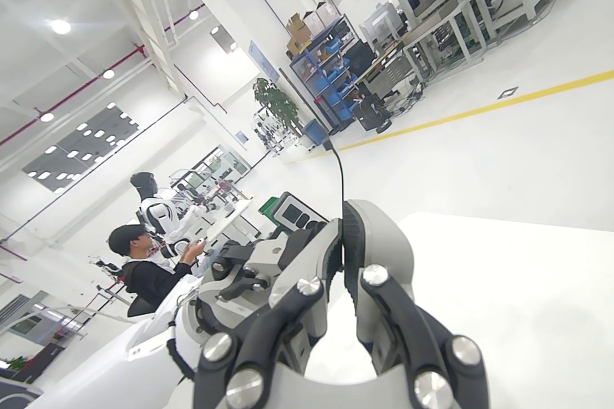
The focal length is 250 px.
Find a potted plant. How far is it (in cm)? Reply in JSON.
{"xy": [267, 93], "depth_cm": 500.4}
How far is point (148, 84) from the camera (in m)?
5.38
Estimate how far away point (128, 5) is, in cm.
452.7
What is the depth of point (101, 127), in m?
4.98
